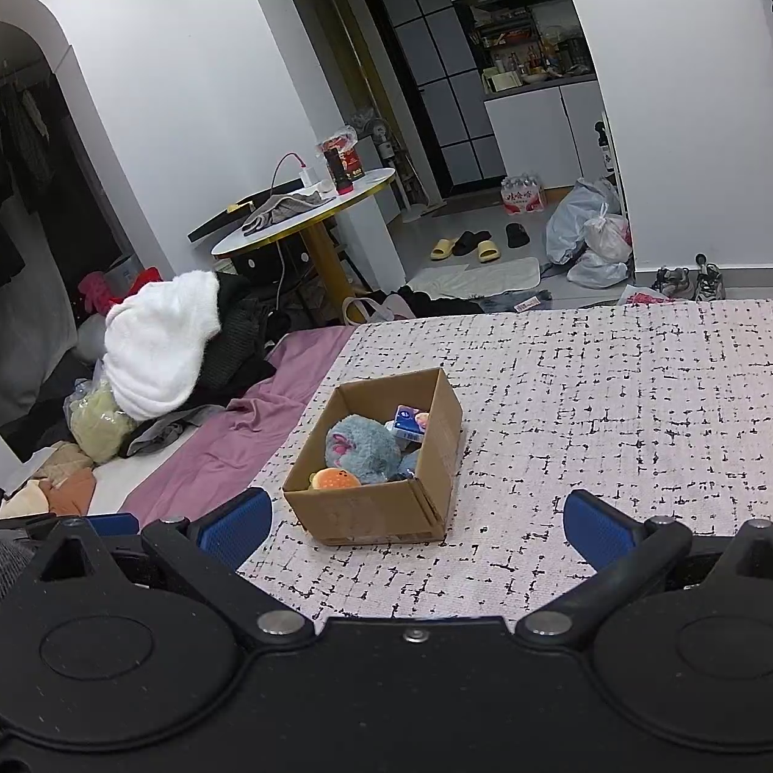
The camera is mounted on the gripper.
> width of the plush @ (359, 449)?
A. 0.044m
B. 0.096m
B
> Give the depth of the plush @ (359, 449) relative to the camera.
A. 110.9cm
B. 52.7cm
B
